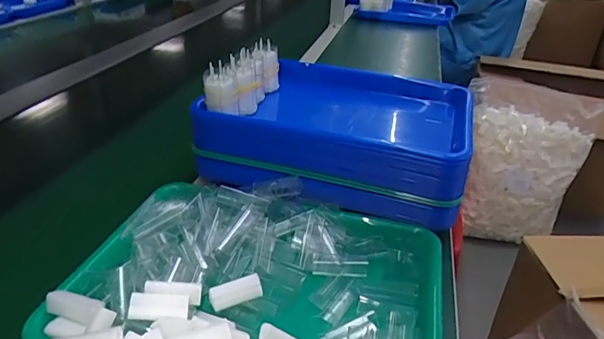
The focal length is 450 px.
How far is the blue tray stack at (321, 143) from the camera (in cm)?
60.5
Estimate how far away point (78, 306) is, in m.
0.371
